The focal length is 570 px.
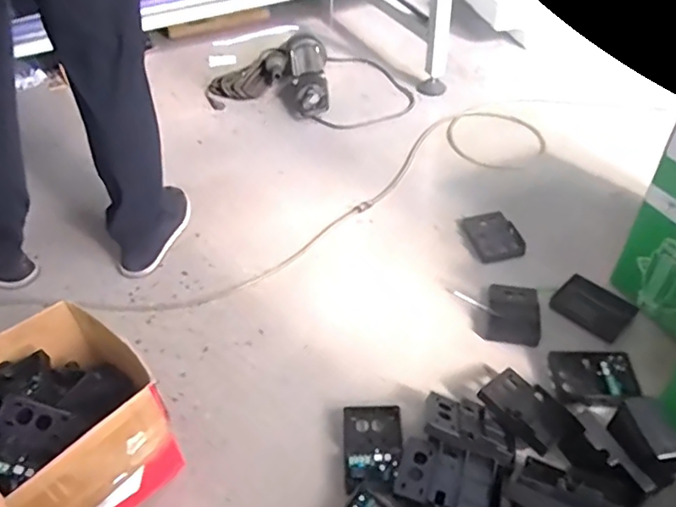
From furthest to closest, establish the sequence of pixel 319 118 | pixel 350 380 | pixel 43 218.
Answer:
1. pixel 319 118
2. pixel 43 218
3. pixel 350 380

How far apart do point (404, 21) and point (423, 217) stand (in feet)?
2.642

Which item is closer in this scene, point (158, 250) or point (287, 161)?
point (158, 250)

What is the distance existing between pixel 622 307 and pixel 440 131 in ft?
1.931

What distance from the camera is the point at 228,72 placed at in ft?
5.000

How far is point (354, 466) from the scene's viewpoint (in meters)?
0.787

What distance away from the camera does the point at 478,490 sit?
75.7 centimetres

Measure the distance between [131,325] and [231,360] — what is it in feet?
0.656

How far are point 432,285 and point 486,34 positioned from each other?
95.4cm

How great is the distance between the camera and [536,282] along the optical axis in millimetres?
1062

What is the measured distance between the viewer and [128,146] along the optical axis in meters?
0.927

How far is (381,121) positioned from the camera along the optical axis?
1.424 metres

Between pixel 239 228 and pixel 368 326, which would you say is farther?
pixel 239 228

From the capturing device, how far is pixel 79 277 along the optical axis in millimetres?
1101

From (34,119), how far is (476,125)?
963mm

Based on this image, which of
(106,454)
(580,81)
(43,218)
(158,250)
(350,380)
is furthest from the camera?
(580,81)

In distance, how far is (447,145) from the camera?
1.328 meters

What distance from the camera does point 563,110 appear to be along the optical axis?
1367 millimetres

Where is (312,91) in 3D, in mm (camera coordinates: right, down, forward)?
(-62, -394, 1387)

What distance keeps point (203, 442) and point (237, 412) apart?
66mm

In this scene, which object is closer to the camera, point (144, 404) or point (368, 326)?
point (144, 404)

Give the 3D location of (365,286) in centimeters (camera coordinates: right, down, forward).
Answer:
(5.1, 6.1, 106.5)

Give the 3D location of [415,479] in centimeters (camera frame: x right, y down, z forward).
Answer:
(10.3, 30.2, 76.4)
